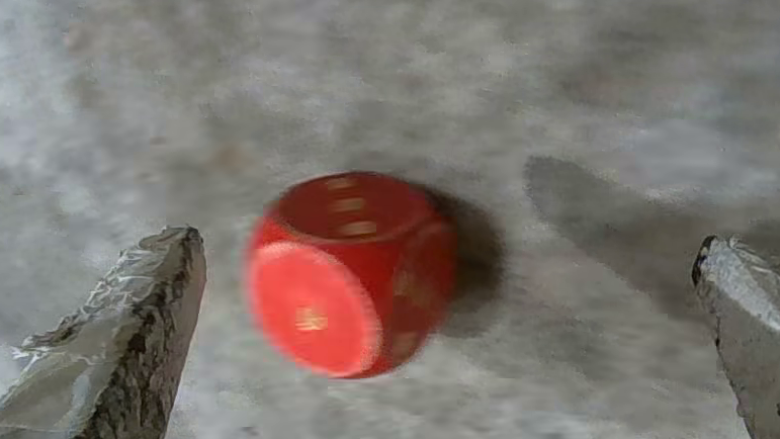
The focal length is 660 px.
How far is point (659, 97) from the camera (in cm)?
16.4
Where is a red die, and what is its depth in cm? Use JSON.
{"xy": [350, 271], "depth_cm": 17.7}
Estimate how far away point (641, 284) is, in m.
0.192
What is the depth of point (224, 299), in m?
0.288
